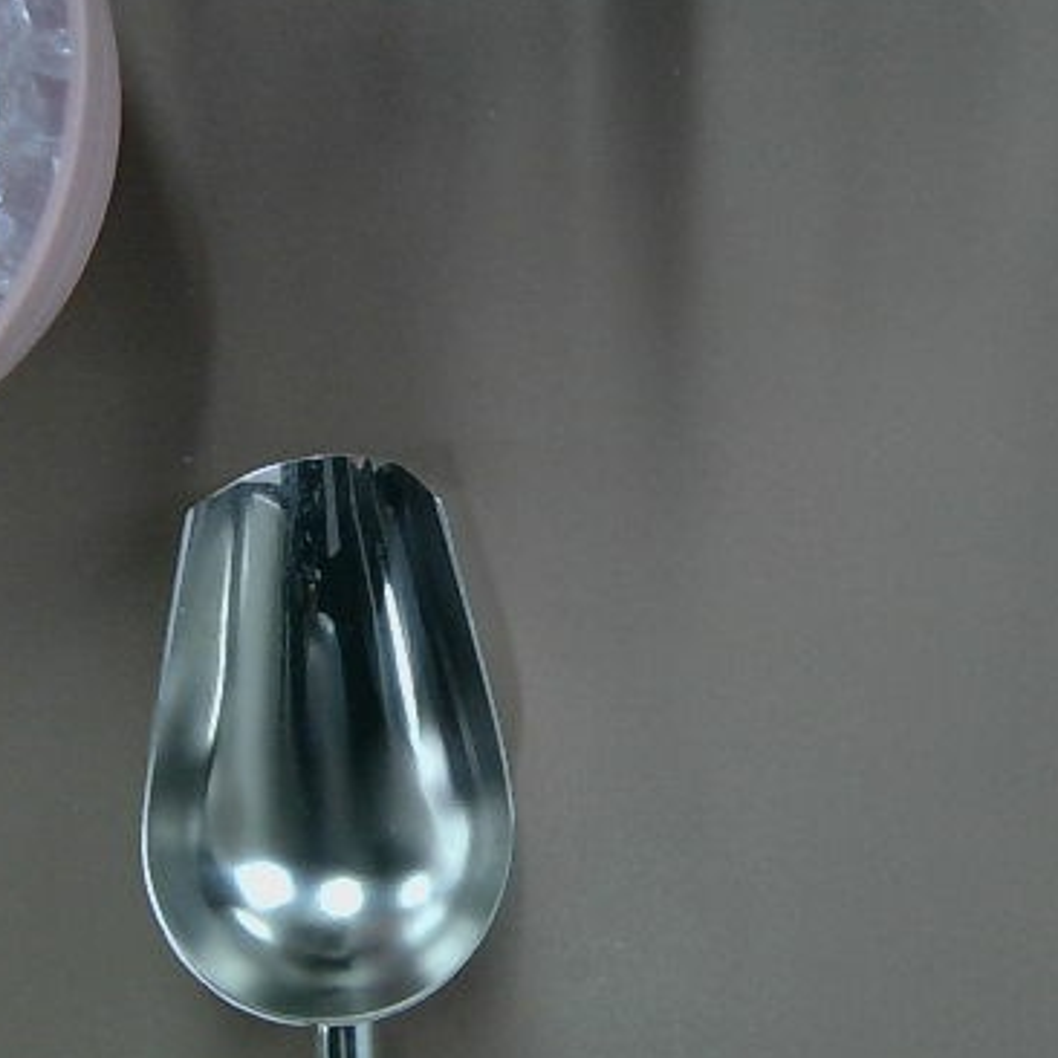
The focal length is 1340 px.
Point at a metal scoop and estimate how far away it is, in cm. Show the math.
Pixel: (328, 796)
Opposite edges: (143, 844), (510, 844)
Size in the image = 510 - 143 = 367 px
Physical size ≈ 9.6 cm
Depth = focal length · physical size / size in the image = 1340 · 9.6 / 367 = 35.1 cm
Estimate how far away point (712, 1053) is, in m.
0.390
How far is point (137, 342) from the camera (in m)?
0.377
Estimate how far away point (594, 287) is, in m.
0.372
